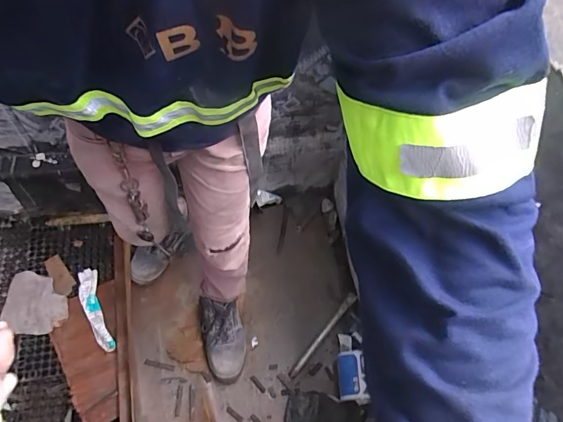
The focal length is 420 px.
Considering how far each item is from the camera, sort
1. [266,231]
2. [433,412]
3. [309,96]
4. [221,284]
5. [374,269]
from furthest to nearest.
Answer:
1. [266,231]
2. [309,96]
3. [221,284]
4. [374,269]
5. [433,412]

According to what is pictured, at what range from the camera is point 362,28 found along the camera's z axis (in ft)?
0.716

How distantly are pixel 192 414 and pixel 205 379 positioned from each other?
9.5cm

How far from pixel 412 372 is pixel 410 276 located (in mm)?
56

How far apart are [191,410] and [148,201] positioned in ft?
2.126

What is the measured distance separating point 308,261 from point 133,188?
2.560 ft

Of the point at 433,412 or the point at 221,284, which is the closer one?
the point at 433,412

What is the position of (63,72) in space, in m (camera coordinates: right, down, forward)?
(-0.158, -0.100, 0.296)

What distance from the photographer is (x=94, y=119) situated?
0.396 m

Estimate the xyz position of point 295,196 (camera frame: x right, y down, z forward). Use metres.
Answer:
(0.045, -0.049, 1.478)

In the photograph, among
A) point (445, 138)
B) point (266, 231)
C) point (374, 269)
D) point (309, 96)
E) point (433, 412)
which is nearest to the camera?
point (445, 138)

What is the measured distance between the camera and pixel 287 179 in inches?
57.87

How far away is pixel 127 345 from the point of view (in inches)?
45.05

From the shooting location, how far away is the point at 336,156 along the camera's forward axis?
4.744ft

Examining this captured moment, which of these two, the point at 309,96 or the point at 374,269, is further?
the point at 309,96

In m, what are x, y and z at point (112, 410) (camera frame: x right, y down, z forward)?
(-0.465, 0.550, 1.092)

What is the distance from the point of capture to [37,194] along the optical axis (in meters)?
1.364

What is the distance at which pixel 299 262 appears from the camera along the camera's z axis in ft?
4.536

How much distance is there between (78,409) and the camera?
106.8cm

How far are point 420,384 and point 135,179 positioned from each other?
1.963 ft

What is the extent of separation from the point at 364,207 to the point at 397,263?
0.134 feet

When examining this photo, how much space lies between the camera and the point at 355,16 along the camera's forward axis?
21.6 centimetres

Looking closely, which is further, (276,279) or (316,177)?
(316,177)
